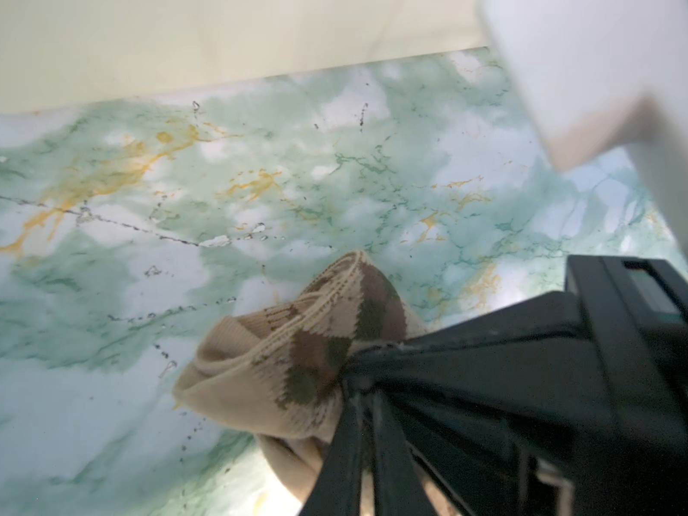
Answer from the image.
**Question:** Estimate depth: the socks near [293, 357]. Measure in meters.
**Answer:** Depth: 0.094 meters.

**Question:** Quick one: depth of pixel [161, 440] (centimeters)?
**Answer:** 11.7 centimeters from the camera.

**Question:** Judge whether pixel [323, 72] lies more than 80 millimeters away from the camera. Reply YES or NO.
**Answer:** YES.

